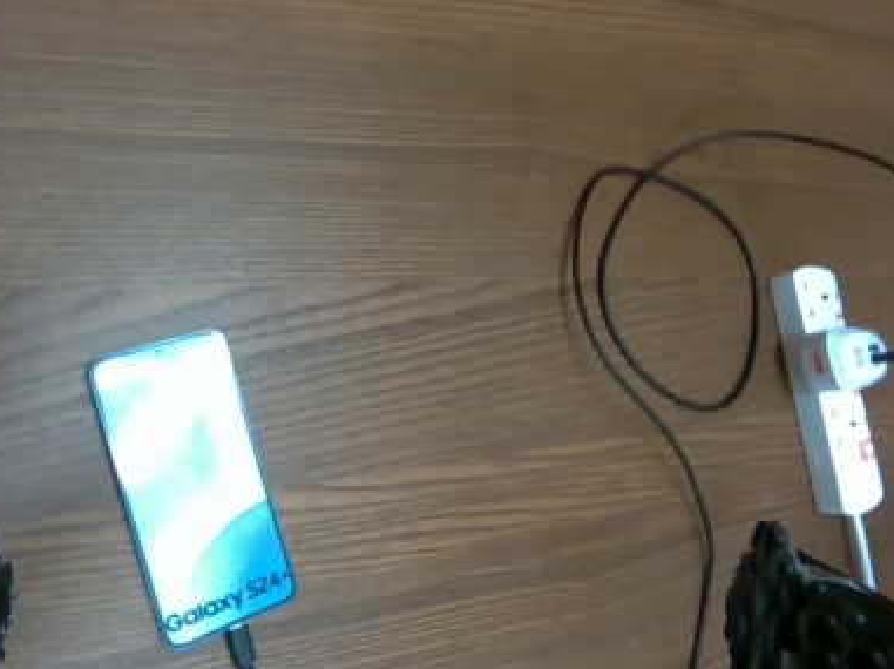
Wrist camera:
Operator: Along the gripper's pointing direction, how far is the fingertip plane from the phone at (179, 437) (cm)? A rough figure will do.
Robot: 27 centimeters
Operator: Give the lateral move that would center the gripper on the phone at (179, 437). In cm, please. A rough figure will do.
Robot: 11 centimeters to the left
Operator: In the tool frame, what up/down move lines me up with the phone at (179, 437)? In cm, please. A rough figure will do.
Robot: 18 centimeters down
